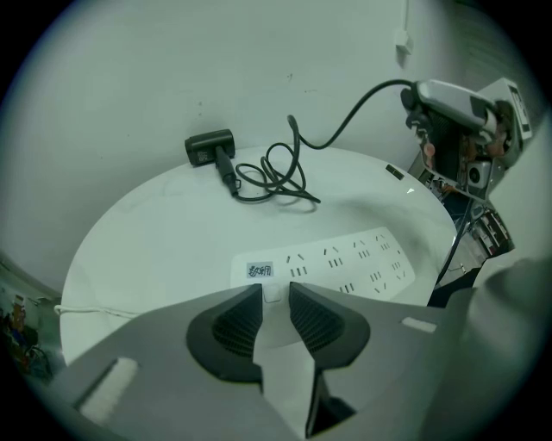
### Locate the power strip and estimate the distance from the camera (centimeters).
345,263, 13 cm

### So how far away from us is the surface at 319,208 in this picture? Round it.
22 cm

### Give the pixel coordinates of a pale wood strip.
I'd need a view that shows the pale wood strip, and this one doesn't.

